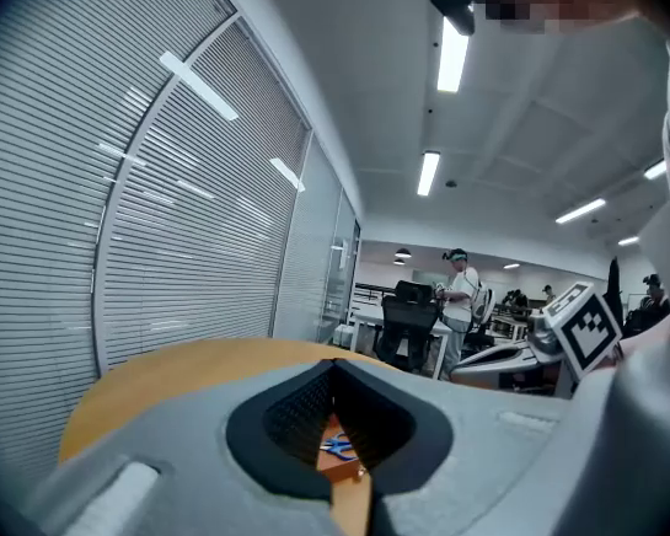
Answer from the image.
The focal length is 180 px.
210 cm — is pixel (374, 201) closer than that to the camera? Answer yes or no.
No.
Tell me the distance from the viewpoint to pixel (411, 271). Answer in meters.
5.835 m.
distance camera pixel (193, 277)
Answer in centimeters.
72.4 cm.
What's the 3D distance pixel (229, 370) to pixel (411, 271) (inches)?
237.9 in.
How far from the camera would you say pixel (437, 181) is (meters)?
3.818 m.
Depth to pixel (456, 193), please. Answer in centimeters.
397.7 cm.
